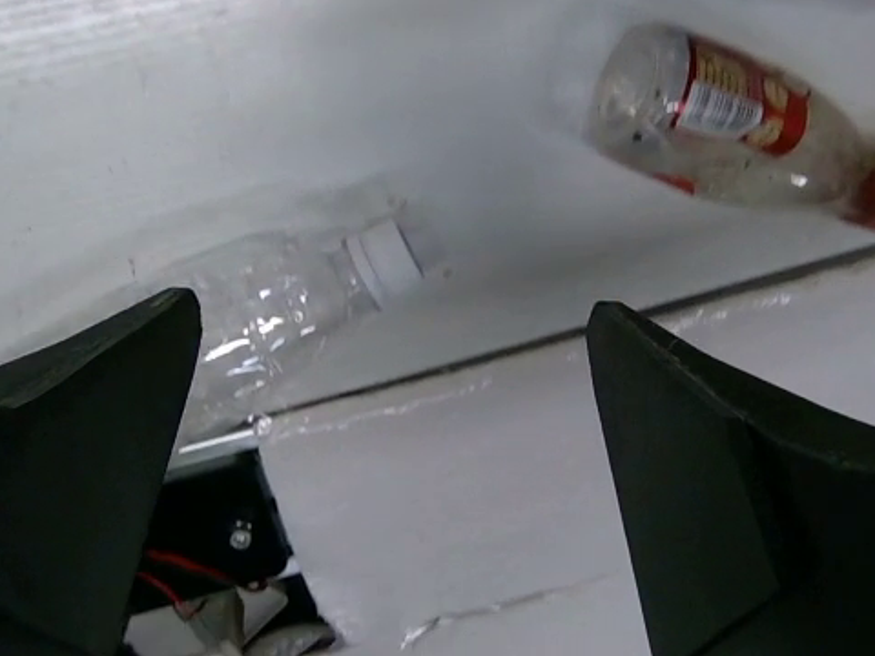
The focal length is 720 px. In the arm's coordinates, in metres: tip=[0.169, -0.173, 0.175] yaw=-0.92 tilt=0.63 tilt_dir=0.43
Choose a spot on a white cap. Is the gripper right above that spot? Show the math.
White cap: pixel (389, 268)
Going straight down, the gripper lands at: (347, 166)
Gap right in the picture ≈ 0.014 m
Gap up in the picture ≈ -0.033 m
Picture right, in the arm's axes = (cos(yaw), sin(yaw)) = (cos(-0.92), sin(-0.92)) = (0.606, -0.796)
Picture up, in the arm's axes = (-sin(yaw), cos(yaw)) = (0.796, 0.606)
Move = gap right × picture right + gap up × picture up = 0.014 × (0.606, -0.796) + (-0.033) × (0.796, 0.606) = (-0.018, -0.031) m
Goal = tip + move = (0.169, -0.173) + (-0.018, -0.031) = (0.151, -0.204) m
Length of the move = √((-0.018)² + (-0.031)²) = 0.036 m
Lined up (within 0.02 m)? 0.036 ≥ 0.02, so no
